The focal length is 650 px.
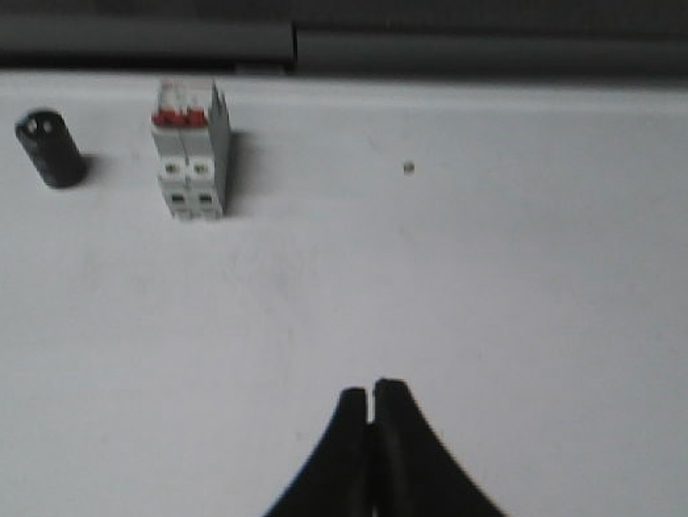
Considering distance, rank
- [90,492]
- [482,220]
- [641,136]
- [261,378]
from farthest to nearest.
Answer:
1. [641,136]
2. [482,220]
3. [261,378]
4. [90,492]

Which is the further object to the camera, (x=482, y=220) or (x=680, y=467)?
(x=482, y=220)

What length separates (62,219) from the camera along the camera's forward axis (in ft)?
1.466

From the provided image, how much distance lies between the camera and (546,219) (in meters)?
0.455

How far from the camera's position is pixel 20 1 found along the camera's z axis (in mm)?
449

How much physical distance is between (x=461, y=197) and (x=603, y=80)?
0.177 meters

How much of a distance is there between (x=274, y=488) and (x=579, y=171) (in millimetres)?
311

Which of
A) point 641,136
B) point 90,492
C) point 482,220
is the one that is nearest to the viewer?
point 90,492

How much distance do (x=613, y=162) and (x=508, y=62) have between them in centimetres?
11.7

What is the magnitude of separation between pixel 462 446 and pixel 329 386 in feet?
0.276

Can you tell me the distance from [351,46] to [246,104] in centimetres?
9.4

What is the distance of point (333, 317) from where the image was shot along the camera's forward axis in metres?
0.410

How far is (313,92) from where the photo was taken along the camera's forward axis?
0.515 m

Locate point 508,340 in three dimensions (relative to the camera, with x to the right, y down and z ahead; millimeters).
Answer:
(103, 51, 403)

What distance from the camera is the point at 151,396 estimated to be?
380 mm

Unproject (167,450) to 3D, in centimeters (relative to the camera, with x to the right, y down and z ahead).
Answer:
(-9.7, 10.6, 36.3)

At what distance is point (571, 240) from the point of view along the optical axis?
1.462 feet

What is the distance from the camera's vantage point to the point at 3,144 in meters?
0.481

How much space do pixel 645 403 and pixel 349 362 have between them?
0.178 m

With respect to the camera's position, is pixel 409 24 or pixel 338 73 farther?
pixel 338 73

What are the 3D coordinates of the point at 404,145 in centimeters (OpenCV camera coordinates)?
(4.6, -8.6, 48.9)

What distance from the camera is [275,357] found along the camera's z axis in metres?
0.395

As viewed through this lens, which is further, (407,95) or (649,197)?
(407,95)
